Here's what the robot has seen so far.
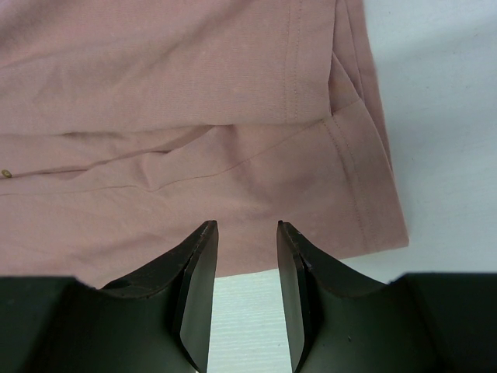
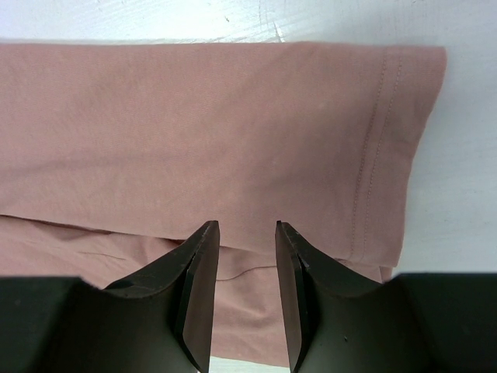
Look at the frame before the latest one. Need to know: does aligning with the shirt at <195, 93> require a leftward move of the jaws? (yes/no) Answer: yes
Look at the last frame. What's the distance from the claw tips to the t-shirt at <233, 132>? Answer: approximately 58 millimeters
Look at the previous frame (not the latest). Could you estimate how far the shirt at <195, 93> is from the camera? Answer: approximately 197 millimeters
